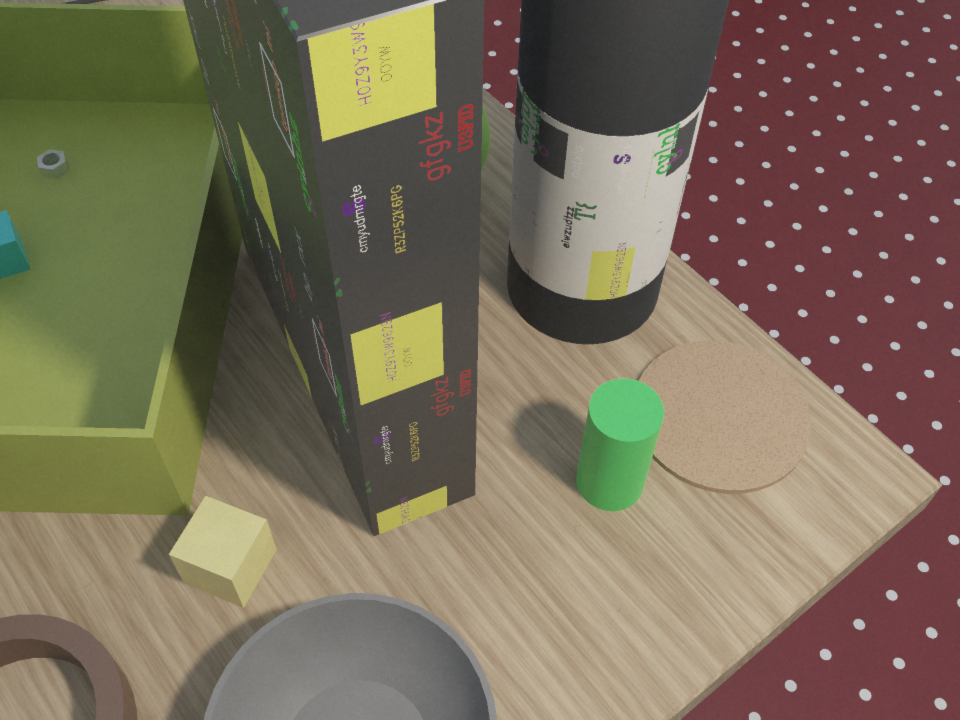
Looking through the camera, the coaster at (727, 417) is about 22.3 inches away.
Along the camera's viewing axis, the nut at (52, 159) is 26.2 inches out.
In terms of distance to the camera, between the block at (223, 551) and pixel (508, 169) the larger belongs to pixel (508, 169).
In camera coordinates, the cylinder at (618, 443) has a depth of 19.1 inches.
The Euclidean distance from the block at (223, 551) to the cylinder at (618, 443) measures 7.3 inches.
